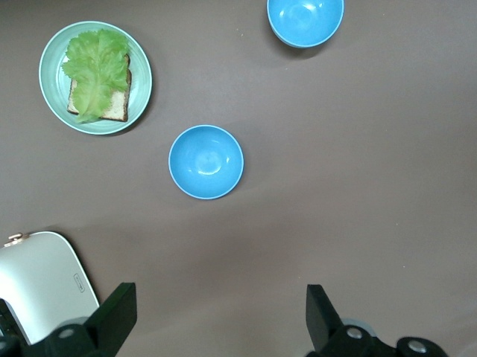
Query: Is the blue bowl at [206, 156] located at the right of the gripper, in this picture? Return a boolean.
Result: false
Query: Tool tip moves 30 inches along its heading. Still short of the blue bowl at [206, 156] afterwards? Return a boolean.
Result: false
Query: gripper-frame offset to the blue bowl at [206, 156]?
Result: left by 2.3 inches / up by 3.0 inches / forward by 15.8 inches
